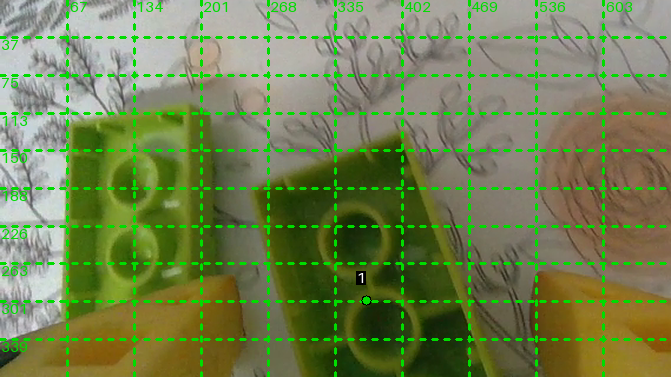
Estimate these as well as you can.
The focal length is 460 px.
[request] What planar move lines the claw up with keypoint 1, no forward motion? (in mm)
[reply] left by 4; down by 0
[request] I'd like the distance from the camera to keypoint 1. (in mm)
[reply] 93
